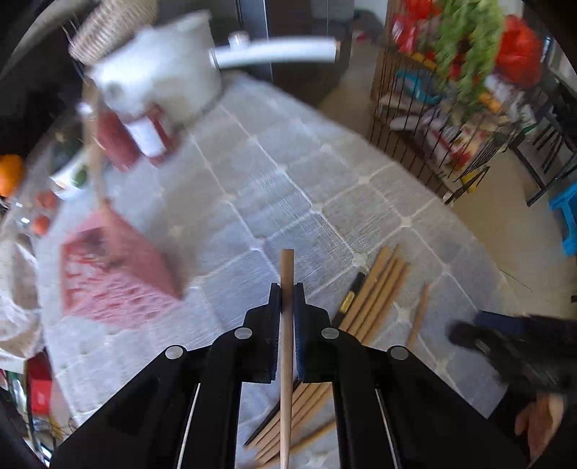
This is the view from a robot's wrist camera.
depth from camera for the spot at pixel (193, 213)
a: 0.249 metres
b: 0.386 metres
Answer: a: 0.249 metres
So how far away from us is the spot at pixel (408, 89) in this picture?
a: 0.214 metres
b: 0.132 metres
c: 0.082 metres
d: 0.345 metres
Answer: d: 0.345 metres
In terms of depth, which comes first from the camera: the spot at pixel (273, 170) or the spot at pixel (428, 128)?
a: the spot at pixel (428, 128)
b: the spot at pixel (273, 170)
Answer: b: the spot at pixel (273, 170)
